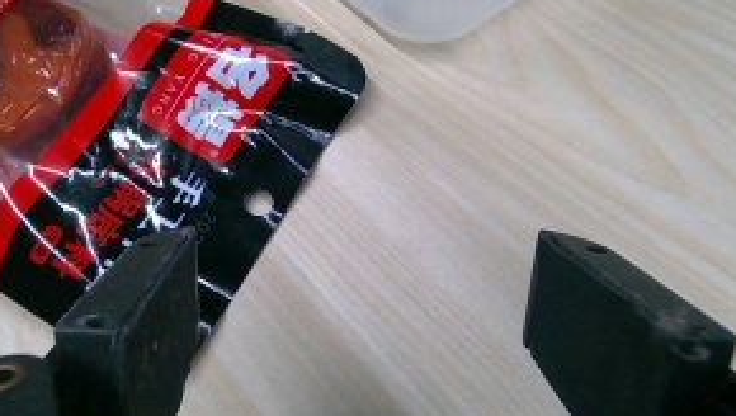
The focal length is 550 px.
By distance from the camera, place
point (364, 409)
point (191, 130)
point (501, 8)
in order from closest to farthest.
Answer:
1. point (364, 409)
2. point (191, 130)
3. point (501, 8)

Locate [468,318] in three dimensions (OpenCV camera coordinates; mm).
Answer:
(26, 29, 147)

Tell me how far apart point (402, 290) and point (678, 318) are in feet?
0.275

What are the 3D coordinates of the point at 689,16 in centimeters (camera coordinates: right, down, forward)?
(10.9, -6.5, 20.2)

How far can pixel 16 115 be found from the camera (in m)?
0.151

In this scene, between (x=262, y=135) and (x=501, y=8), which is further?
(x=501, y=8)

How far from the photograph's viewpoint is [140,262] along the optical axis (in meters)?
0.079

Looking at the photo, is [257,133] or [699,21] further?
[699,21]

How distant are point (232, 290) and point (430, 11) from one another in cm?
10.2

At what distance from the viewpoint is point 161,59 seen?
16.2 centimetres

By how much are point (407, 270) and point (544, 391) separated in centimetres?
4.5

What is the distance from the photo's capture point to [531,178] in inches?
6.64

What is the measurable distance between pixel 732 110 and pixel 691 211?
4.2 cm

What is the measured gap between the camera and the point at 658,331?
2.82 inches

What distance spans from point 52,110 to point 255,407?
103 mm

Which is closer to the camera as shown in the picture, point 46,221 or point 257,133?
point 46,221

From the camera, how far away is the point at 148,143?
0.155 meters

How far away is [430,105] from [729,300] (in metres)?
0.098

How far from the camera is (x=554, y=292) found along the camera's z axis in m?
0.094

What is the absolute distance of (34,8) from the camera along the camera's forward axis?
0.167m

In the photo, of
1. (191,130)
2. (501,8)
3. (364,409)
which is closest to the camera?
(364,409)

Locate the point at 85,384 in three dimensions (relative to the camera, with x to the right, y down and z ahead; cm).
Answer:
(-3.3, 2.1, 6.1)

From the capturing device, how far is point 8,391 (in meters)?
0.055
